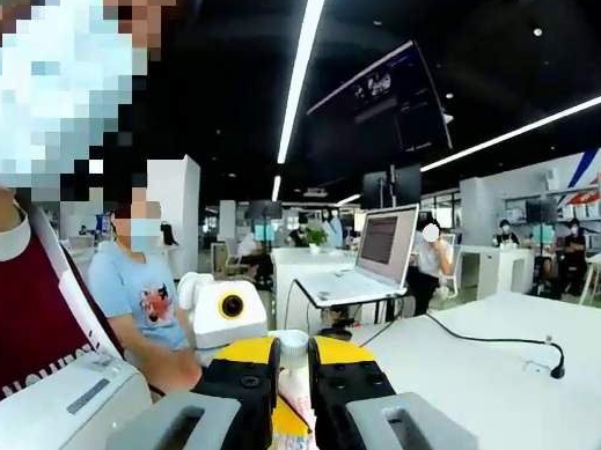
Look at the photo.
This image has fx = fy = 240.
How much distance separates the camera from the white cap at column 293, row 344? approximately 0.11 meters
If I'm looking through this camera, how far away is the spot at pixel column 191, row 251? approximately 4.26 meters
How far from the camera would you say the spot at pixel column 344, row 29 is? approximately 1.82 meters
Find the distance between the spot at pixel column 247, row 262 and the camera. approximately 4.44 meters
